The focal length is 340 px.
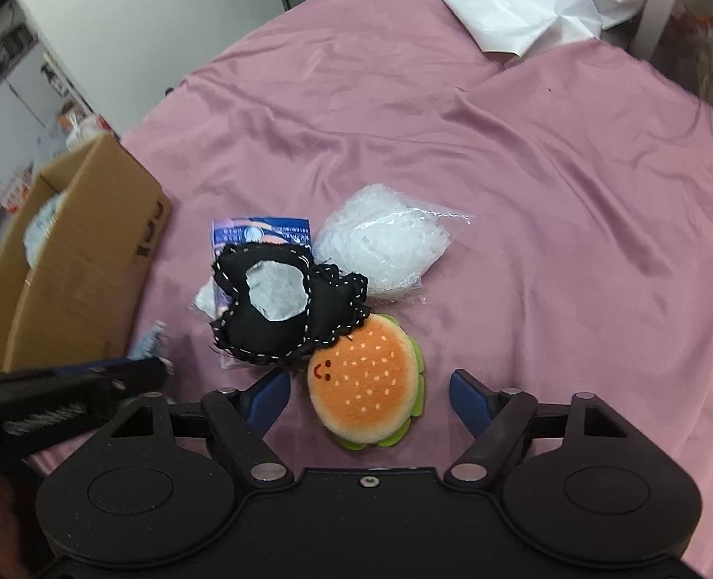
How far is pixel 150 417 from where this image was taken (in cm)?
7.6

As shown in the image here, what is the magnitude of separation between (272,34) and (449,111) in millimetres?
303

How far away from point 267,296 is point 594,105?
0.973 ft

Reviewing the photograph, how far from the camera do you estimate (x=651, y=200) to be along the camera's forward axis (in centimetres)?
16.0

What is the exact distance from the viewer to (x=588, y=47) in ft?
0.764

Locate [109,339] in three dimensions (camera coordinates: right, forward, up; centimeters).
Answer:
(-17.1, 18.9, -3.4)

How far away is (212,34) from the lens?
100.0cm

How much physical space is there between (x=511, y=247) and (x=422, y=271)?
5.6 cm

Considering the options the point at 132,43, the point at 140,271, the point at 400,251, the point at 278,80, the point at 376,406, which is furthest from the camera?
the point at 132,43

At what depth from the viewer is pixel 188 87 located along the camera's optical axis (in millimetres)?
336

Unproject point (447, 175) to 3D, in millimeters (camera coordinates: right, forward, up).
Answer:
(57, 202, 72)

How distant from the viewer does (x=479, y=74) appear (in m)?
0.245

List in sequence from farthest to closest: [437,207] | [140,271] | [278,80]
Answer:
[278,80]
[140,271]
[437,207]

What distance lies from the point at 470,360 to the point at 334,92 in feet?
0.797

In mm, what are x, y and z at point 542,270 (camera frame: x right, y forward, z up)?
(98, 162, 10)

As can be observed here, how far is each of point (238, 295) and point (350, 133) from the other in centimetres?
15.6

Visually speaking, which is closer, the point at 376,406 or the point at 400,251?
the point at 376,406

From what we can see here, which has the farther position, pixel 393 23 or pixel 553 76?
pixel 393 23

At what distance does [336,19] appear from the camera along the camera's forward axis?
0.337m

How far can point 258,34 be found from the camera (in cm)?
36.8

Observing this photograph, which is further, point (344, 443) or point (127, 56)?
point (127, 56)

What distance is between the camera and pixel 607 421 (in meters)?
0.067

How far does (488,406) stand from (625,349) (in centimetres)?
10.4
